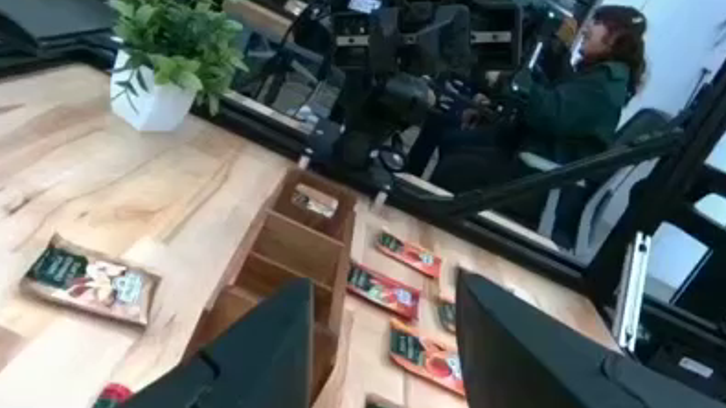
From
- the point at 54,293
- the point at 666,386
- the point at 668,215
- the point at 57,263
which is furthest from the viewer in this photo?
the point at 668,215

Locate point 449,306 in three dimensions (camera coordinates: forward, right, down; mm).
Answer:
(577, 82, 98)

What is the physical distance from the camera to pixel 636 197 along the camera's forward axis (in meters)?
0.760

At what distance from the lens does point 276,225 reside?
45.6 centimetres

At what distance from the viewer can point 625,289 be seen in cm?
74.6

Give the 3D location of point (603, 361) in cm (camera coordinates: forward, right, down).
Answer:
(7.3, 2.9, 1.9)

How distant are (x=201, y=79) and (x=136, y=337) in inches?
12.71

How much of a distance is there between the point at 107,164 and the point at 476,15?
373 mm

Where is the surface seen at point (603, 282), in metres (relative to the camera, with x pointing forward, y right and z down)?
(0.797, 0.315, 0.103)

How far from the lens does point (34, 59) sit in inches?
24.74

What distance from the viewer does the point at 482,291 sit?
0.098m

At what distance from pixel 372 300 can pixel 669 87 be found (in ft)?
11.480

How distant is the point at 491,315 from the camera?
8.9 cm

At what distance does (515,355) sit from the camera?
80 millimetres

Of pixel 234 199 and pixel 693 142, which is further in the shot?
pixel 693 142

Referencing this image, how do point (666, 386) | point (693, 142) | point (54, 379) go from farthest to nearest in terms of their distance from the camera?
point (693, 142)
point (54, 379)
point (666, 386)

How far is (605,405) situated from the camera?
0.063 m

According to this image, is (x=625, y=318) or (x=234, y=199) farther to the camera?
(x=625, y=318)

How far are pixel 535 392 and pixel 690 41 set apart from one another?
153.39 inches

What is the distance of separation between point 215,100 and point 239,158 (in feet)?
0.290

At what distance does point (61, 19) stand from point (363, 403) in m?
3.670

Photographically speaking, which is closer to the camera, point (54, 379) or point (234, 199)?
point (54, 379)

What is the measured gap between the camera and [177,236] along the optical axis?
0.468m
